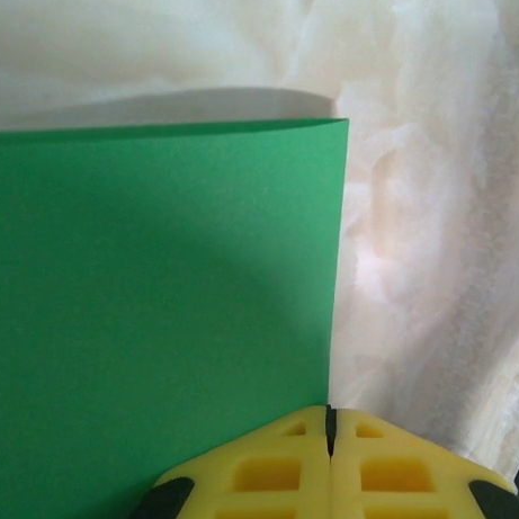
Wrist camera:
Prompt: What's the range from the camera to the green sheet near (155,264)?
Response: It's roughly 58 millimeters from the lens.

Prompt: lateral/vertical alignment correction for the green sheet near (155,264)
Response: 23 millimeters to the left and 47 millimeters up to line up with the green sheet near (155,264).

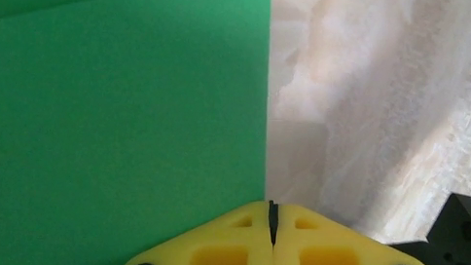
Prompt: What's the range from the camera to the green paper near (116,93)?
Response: It's roughly 60 millimeters from the lens.

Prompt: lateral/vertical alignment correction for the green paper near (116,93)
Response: 25 millimeters to the left and 45 millimeters up to line up with the green paper near (116,93).

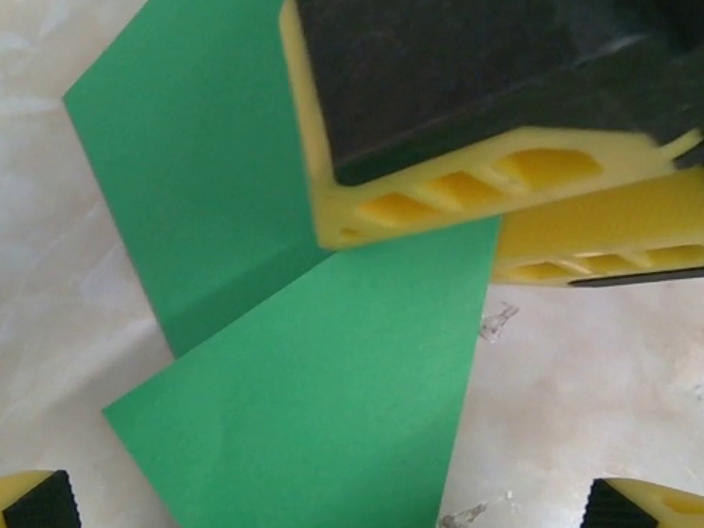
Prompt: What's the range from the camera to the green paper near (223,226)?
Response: It's roughly 146 millimeters from the lens.

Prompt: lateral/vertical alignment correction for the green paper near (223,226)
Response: 27 millimeters to the left and 24 millimeters up to line up with the green paper near (223,226).

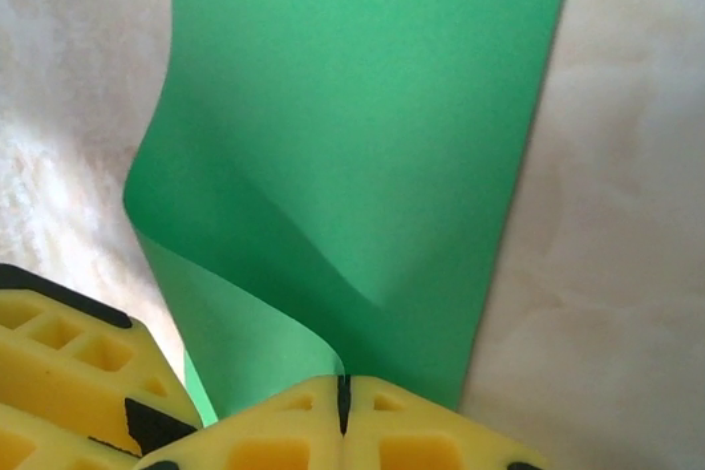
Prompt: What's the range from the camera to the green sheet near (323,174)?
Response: It's roughly 101 millimeters from the lens.

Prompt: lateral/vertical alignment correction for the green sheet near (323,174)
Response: 4 millimeters to the left and 34 millimeters up to line up with the green sheet near (323,174).

